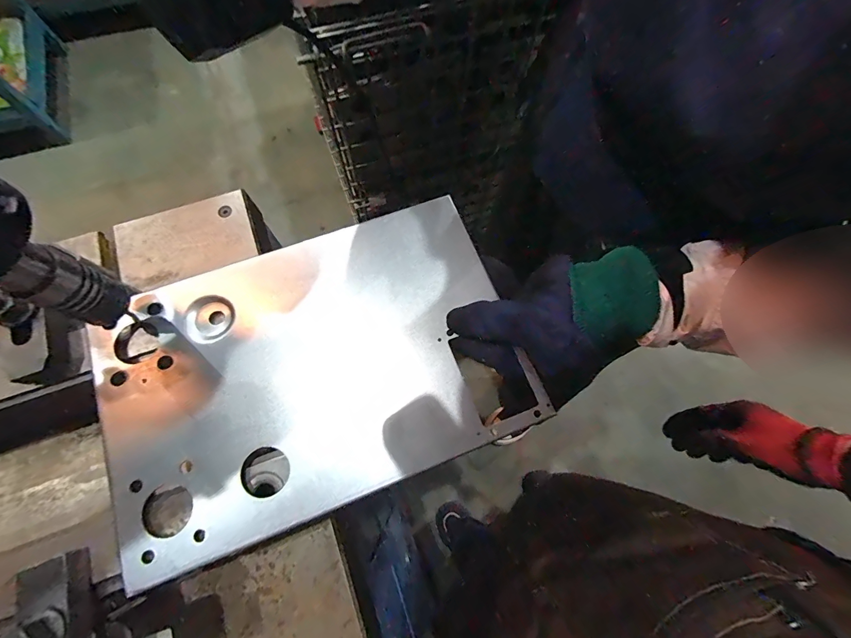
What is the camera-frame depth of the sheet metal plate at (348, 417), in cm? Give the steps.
Opposite edges: (105, 459), (496, 291)
Real size across the view ≈ 31.9 cm
Size in pixels = √((496 − 105)² + (459 − 291)²) = 426 px
Focal length ≈ 380 px
Distance = focal length × real size / size in pixels = 380 × 31.9 / 426 = 28.5 cm
